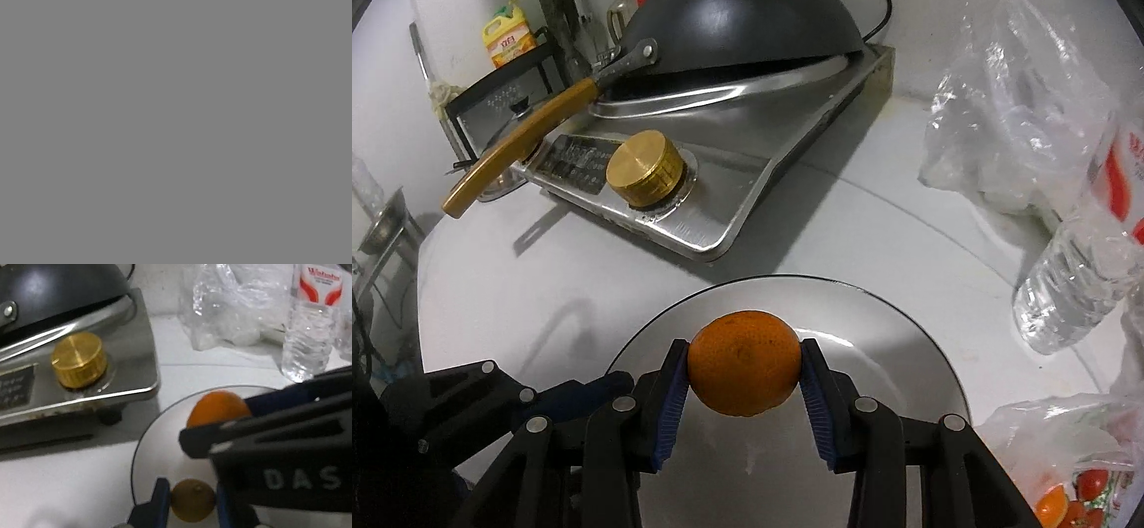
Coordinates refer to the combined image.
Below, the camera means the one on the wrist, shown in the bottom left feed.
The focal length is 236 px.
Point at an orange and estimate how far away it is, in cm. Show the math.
Position in the image: (216, 410)
Opposite edges: (191, 410), (244, 401)
Size in pixels = √((244 - 191)² + (410 - 401)²) = 54 px
True size ≈ 3.2 cm
Distance from the camera = focal length · true size / size in pixels = 236 · 3.2 / 54 = 14.0 cm
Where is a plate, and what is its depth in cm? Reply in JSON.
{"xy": [151, 445], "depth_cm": 16.5}
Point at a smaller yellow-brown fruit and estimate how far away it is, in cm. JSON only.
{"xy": [193, 501], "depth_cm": 11.8}
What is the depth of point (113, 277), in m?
0.295
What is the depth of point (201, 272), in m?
0.293
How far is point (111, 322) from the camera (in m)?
0.229
